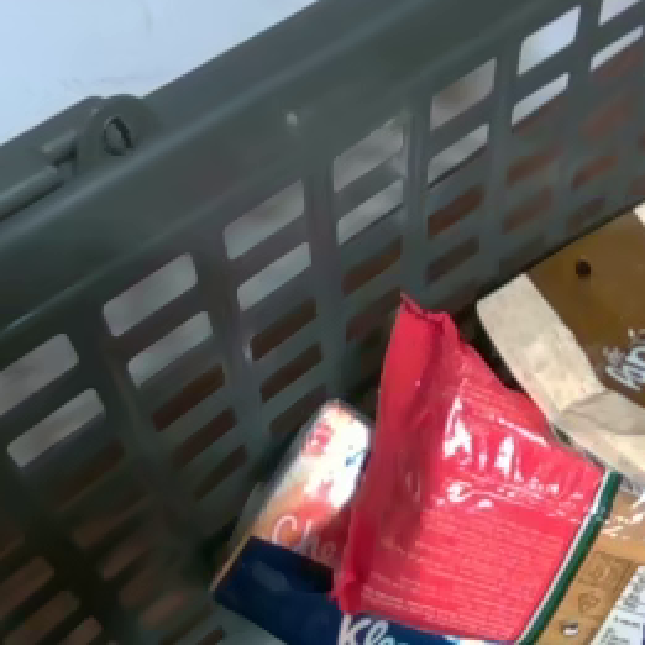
* **depth reading for the red packet at (478, 507):** 220 mm
* **the red packet at (478, 507) - width:** 66 mm
